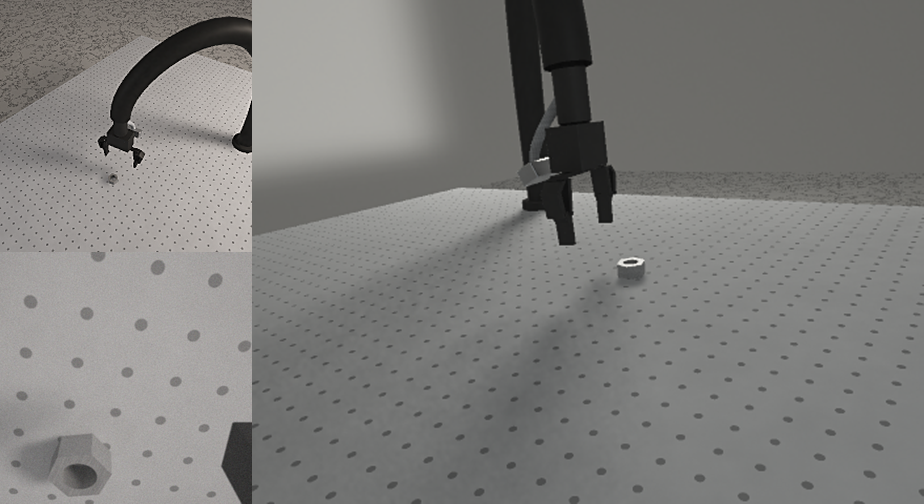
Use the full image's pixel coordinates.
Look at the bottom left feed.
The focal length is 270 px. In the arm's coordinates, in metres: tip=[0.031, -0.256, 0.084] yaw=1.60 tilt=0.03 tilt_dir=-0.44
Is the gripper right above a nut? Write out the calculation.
Nut: pixel (80, 474)
Where the gripper would land: (81, 371)
Error right in the picture ~ -0.003 m
Error up in the picture ~ -0.069 m
Picture right, in the arm's axes = (cos(yaw), sin(yaw)) = (cos(1.60), sin(1.60)) = (-0.029, 1.000)
Picture up, in the arm's axes = (-sin(yaw), cos(yaw)) = (-1.000, -0.029)
Move = error right * picture right + error up * picture up = -0.003 * (-0.029, 1.000) + (-0.069) * (-1.000, -0.029) = (0.069, -0.001) m
New position = tip + move = (0.031, -0.256) + (0.069, -0.001) = (0.100, -0.257) m
Distance to move = sqrt(0.069**2 + (-0.001)**2) = 0.069 m
Lined up (within 0.02 m)? 0.069 >= 0.02, so no
